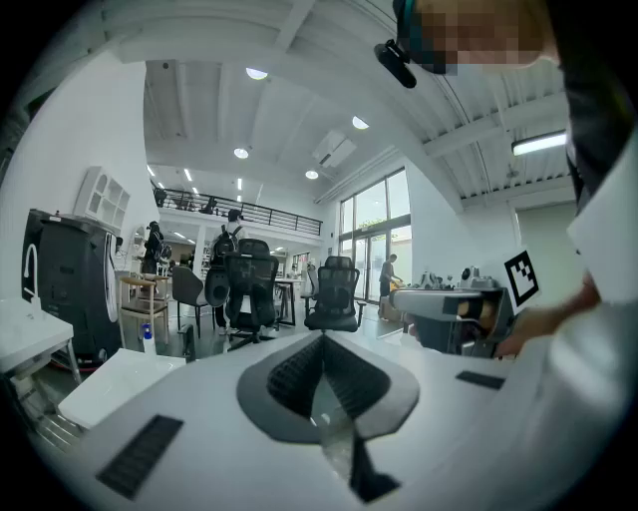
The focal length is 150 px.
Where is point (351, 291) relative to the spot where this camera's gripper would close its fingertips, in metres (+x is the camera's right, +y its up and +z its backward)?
(0.388, -0.385, -1.712)

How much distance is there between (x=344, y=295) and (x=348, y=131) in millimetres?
5320

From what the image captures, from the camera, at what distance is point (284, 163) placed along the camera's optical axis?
5958 mm

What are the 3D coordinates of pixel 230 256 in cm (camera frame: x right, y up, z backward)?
(-80.2, -0.3, -125.1)

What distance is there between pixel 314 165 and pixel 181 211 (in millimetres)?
5791

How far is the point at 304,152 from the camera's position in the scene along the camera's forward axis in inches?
209.93

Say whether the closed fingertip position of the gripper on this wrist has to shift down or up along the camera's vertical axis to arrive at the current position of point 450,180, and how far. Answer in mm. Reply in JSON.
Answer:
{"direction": "up", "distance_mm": 1363}

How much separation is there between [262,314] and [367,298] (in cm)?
447.9

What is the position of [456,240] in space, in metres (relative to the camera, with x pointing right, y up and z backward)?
(3.057, 0.373, -2.690)

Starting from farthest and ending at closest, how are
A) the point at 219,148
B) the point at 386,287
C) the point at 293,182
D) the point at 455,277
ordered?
the point at 293,182, the point at 219,148, the point at 386,287, the point at 455,277

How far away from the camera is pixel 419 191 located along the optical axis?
3.587m

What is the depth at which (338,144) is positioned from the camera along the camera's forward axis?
457.5cm

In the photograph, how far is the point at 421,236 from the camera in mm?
3464

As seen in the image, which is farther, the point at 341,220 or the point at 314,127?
the point at 341,220

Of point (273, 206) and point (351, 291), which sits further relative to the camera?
point (273, 206)

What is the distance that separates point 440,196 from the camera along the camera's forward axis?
10.019ft

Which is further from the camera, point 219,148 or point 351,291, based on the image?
point 219,148

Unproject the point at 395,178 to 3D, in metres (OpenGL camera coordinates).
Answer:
(2.654, 2.755, -4.619)

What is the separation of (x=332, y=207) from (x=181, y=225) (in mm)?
6827

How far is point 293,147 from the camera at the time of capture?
512.3 centimetres

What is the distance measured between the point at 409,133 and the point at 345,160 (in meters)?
4.864

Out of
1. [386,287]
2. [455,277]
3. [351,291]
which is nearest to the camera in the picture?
[351,291]

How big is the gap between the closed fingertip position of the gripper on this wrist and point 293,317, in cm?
245.8

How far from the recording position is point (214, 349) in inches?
48.54

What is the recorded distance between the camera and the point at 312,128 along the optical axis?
13.994 feet

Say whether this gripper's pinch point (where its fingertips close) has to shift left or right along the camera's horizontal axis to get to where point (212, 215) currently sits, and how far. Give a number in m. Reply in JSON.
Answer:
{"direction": "left", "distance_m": 4.298}

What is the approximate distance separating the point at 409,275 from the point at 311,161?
5.723 metres
